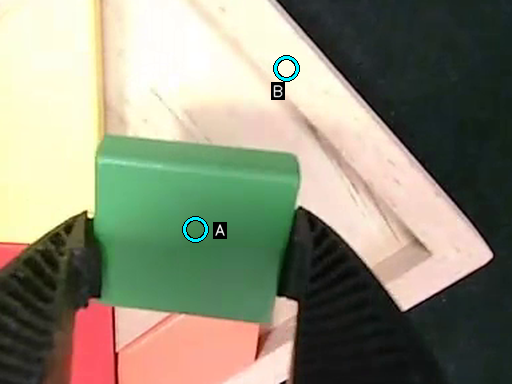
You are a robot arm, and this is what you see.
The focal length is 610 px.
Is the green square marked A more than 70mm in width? No.
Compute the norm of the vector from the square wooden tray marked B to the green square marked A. Just about 39mm.
